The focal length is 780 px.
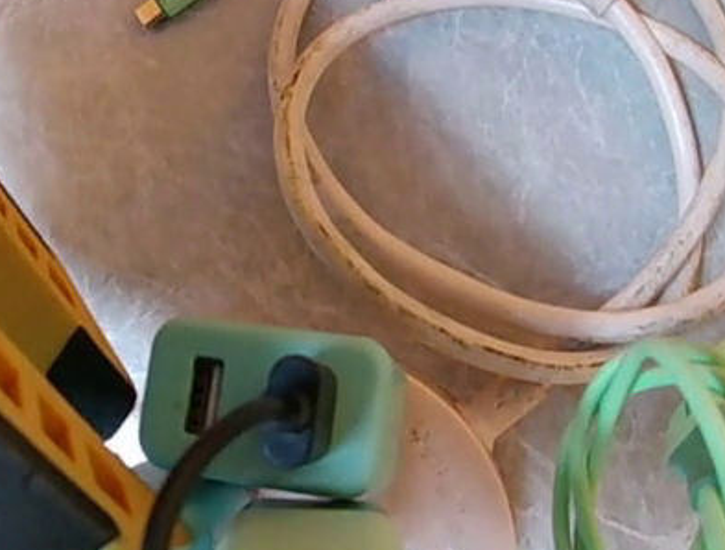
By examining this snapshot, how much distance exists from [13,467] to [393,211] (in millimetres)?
137

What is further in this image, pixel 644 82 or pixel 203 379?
pixel 644 82

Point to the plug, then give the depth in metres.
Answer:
(273,406), 0.108 metres

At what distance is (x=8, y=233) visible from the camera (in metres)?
0.132

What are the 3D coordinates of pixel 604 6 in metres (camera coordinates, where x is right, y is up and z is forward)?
(0.066, 0.071, 0.193)

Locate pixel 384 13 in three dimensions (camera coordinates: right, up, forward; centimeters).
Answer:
(0.7, 7.0, 20.3)

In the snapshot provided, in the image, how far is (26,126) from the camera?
0.214 meters

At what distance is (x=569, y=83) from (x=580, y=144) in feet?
0.055

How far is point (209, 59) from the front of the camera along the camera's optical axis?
0.209 m

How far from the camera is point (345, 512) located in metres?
0.106

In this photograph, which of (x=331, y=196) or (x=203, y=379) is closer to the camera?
(x=203, y=379)

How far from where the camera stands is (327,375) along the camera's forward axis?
4.61 inches

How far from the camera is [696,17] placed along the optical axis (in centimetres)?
19.4

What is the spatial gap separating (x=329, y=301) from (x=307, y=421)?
87mm

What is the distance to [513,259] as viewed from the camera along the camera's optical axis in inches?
7.59

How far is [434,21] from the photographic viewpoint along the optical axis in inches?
7.97

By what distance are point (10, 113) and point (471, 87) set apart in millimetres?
136

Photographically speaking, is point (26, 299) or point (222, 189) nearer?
point (26, 299)
